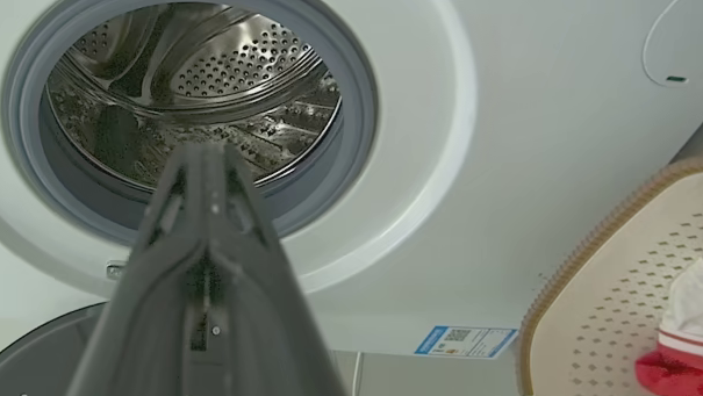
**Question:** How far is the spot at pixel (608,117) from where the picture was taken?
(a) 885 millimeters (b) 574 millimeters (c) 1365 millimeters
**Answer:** (b) 574 millimeters

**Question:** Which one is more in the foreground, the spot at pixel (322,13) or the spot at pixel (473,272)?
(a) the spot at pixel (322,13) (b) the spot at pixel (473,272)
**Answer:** (a) the spot at pixel (322,13)

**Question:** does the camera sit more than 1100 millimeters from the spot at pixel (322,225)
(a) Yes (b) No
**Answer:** (b) No

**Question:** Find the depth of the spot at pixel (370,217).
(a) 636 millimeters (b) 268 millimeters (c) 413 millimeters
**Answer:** (a) 636 millimeters

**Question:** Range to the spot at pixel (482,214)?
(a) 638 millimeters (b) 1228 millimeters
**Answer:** (a) 638 millimeters

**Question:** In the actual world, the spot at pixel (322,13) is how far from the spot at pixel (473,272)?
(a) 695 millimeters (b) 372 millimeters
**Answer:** (b) 372 millimeters

